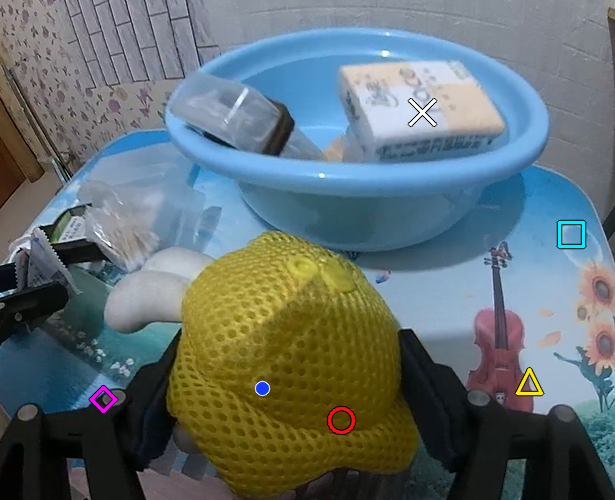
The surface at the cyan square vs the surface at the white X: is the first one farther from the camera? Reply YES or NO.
YES

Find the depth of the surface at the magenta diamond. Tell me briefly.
The surface at the magenta diamond sits about 2.7 inches away.

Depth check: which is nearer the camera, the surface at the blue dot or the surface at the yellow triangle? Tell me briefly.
I'd say the surface at the blue dot.

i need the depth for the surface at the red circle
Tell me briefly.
Maybe 3.2 inches.

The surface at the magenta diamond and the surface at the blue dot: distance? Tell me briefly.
Roughly 1.7 inches.

